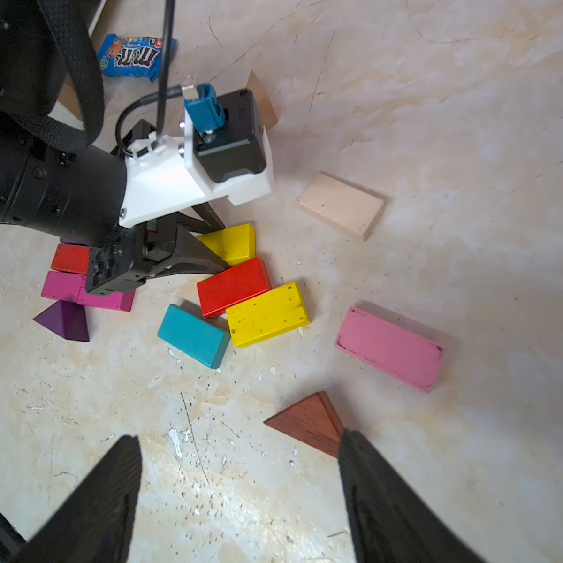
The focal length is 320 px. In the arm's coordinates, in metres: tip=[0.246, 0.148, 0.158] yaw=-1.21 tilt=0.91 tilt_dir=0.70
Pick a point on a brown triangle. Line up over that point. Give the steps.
Brown triangle: pixel (311, 422)
Where the gripper would land: (315, 427)
Offset right in the picture ≈ -0.002 m
Offset up in the picture ≈ 0.003 m
Picture right, in the arm's axes = (cos(yaw), sin(yaw)) = (cos(-1.21), sin(-1.21)) = (0.353, -0.936)
Picture up, in the arm's axes = (-sin(yaw), cos(yaw)) = (0.936, 0.353)
Move = offset right × picture right + offset up × picture up = -0.002 × (0.353, -0.936) + 0.003 × (0.936, 0.353) = (0.002, 0.003) m
Target = tip + move = (0.246, 0.148) + (0.002, 0.003) = (0.248, 0.151) m
Length of the move = √(0.002² + 0.003²) = 0.004 m
Already lined up (within 0.02 m)? 0.004 < 0.02, so yes
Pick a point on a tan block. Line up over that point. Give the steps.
Tan block: pixel (340, 205)
Where the gripper would land: (315, 427)
Offset right in the picture ≈ 0.030 m
Offset up in the picture ≈ 0.150 m
Picture right, in the arm's axes = (cos(yaw), sin(yaw)) = (cos(-1.21), sin(-1.21)) = (0.353, -0.936)
Picture up, in the arm's axes = (-sin(yaw), cos(yaw)) = (0.936, 0.353)
Move = offset right × picture right + offset up × picture up = 0.030 × (0.353, -0.936) + 0.150 × (0.936, 0.353) = (0.151, 0.025) m
Target = tip + move = (0.246, 0.148) + (0.151, 0.025) = (0.397, 0.173) m
Length of the move = √(0.151² + 0.025²) = 0.153 m
Already lined up (within 0.02 m)? 0.153 ≥ 0.02, so no
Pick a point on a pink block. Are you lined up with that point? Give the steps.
Pink block: pixel (389, 349)
Where the gripper would land: (315, 427)
Offset right in the picture ≈ 0.050 m
Offset up in the picture ≈ 0.044 m
Picture right, in the arm's axes = (cos(yaw), sin(yaw)) = (cos(-1.21), sin(-1.21)) = (0.353, -0.936)
Picture up, in the arm's axes = (-sin(yaw), cos(yaw)) = (0.936, 0.353)
Move = offset right × picture right + offset up × picture up = 0.050 × (0.353, -0.936) + 0.044 × (0.936, 0.353) = (0.059, -0.031) m
Target = tip + move = (0.246, 0.148) + (0.059, -0.031) = (0.305, 0.117) m
Length of the move = √(0.059² + (-0.031)²) = 0.067 m
Lined up (within 0.02 m)? 0.067 ≥ 0.02, so no
